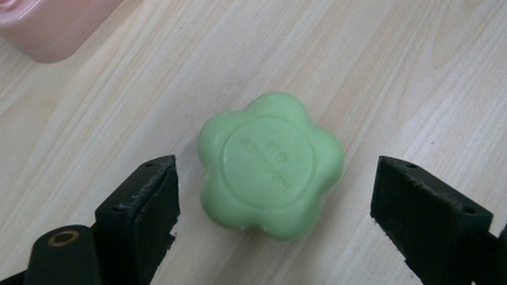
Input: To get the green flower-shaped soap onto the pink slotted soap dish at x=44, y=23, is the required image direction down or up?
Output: Up.
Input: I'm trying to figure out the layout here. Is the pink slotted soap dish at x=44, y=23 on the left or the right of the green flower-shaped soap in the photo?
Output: Left.
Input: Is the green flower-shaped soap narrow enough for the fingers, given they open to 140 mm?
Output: Yes.
